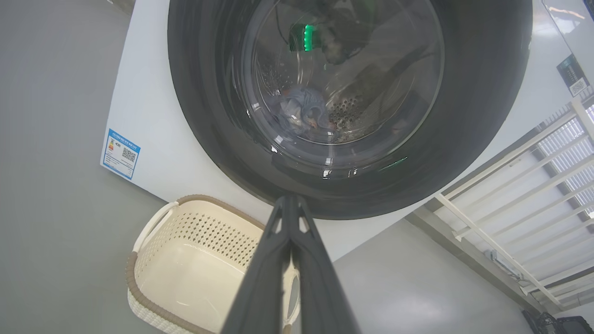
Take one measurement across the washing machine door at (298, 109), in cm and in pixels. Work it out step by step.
Physical size ≈ 48.0 cm
Edge pixels: (182, 109), (510, 109)
Size in pixels = 510 − 182 = 328 px
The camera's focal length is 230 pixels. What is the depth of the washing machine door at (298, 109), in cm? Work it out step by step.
Depth = focal length × physical size ÷ size in pixels = 230 × 48.0 ÷ 328 = 33.7 cm
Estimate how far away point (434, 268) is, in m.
1.311
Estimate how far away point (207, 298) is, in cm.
47.4
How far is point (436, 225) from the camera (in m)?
1.639
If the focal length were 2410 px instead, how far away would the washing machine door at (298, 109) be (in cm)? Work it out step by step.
Depth = focal length × physical size ÷ size in pixels = 2410 × 48.0 ÷ 328 = 352.7 cm
